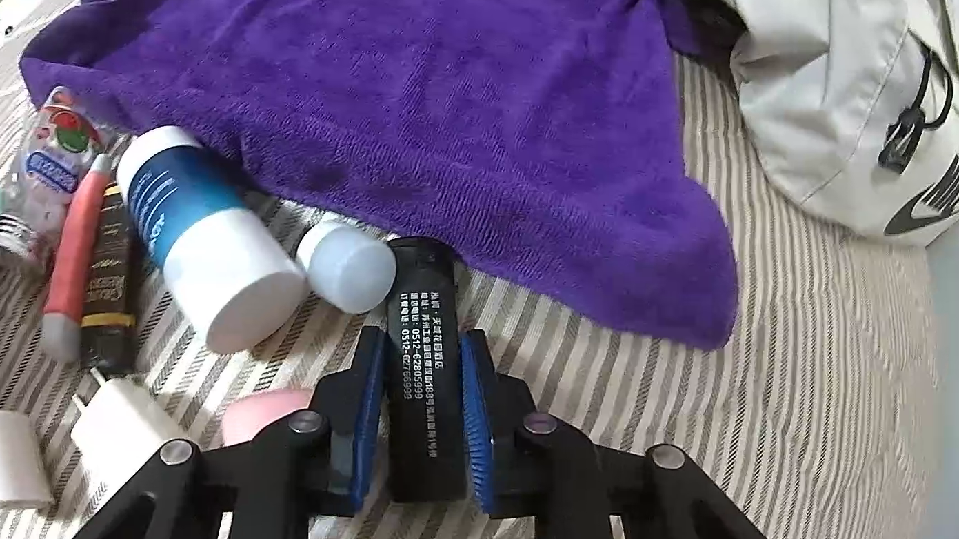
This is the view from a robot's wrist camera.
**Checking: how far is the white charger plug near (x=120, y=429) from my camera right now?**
The depth is 8.2 centimeters.

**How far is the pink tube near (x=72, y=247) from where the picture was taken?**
11.9 centimeters.

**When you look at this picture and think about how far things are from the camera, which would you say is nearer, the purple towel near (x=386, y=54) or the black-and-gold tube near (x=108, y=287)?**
It looks like the black-and-gold tube is nearer.

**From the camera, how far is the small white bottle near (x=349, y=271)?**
I'd estimate 11.3 centimeters.

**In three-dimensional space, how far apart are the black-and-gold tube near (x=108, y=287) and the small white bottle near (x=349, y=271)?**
Straight line: 9.0 centimeters.

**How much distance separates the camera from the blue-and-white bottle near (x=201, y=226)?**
Somewhere near 10.4 centimeters.

